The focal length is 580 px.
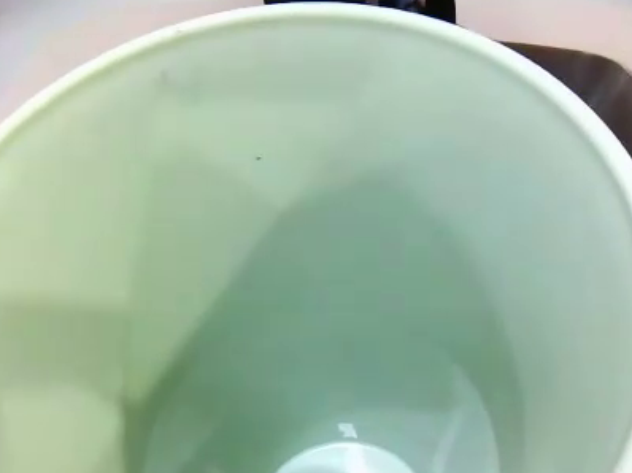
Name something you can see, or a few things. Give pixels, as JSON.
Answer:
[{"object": "cup", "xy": [283, 319]}]

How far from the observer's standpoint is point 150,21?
42.1 centimetres

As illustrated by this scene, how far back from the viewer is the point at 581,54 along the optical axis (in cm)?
29.1

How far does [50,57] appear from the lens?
1.374 ft

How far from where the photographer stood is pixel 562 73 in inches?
11.63

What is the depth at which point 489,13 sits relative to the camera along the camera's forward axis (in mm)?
367

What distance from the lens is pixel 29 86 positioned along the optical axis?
0.39 meters

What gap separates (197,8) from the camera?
0.42m
